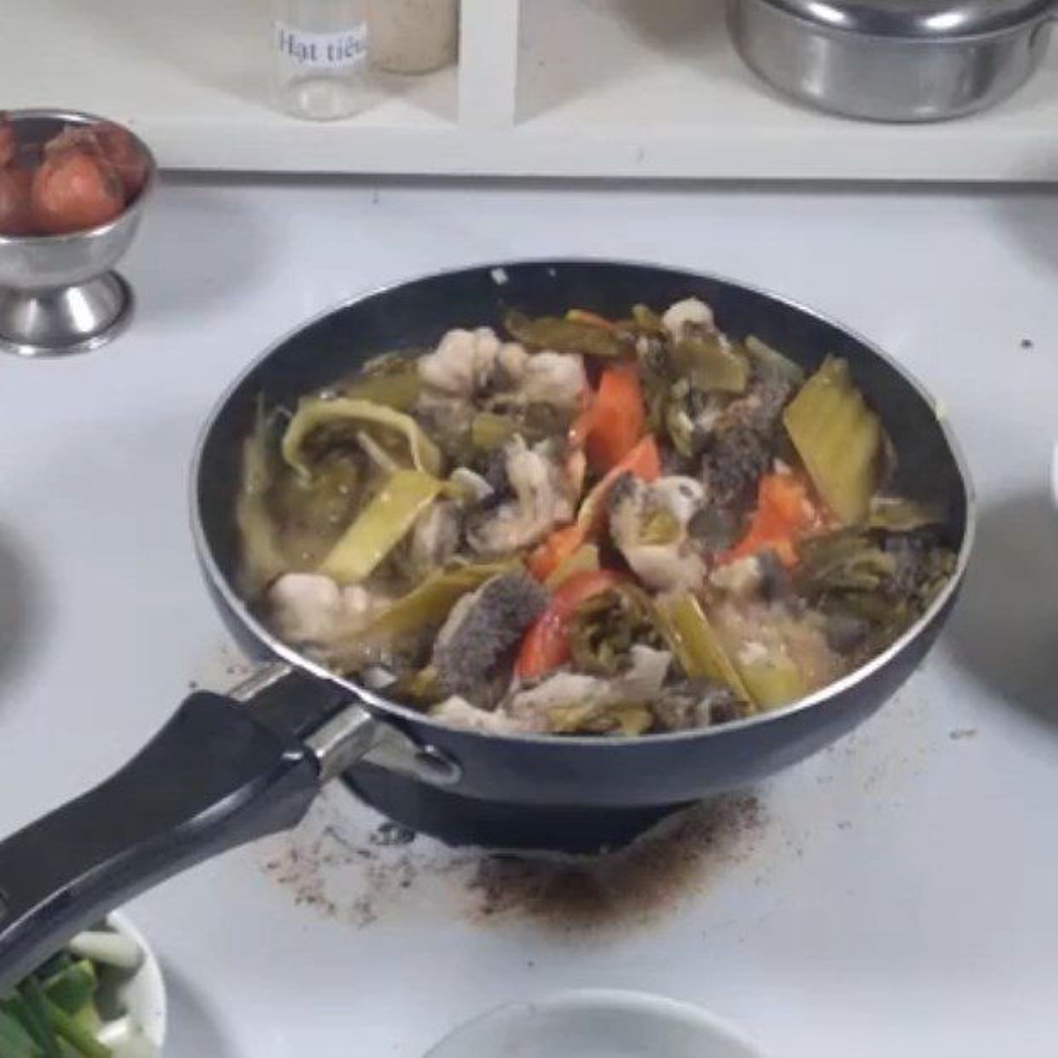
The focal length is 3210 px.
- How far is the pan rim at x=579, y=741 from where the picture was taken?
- 39.3in
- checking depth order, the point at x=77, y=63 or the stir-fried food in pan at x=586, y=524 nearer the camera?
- The stir-fried food in pan at x=586, y=524
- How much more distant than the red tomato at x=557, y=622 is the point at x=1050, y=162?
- 13.9in
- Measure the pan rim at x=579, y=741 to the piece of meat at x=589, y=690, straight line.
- 1.9in
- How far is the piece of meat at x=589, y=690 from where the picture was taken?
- 41.2in
